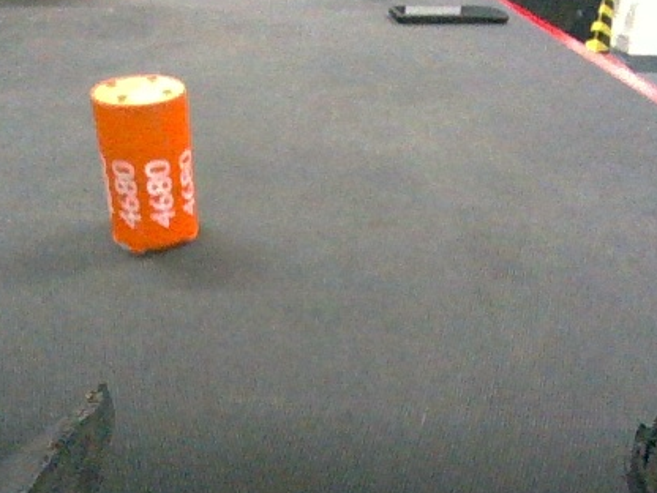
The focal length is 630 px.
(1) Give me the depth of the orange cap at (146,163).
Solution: 12 inches
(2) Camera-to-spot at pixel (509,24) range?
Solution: 39 inches
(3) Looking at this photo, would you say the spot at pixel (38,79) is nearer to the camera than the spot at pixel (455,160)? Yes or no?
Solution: no
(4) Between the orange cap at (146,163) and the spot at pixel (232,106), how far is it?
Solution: 11 inches
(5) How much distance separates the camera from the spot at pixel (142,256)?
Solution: 13 inches
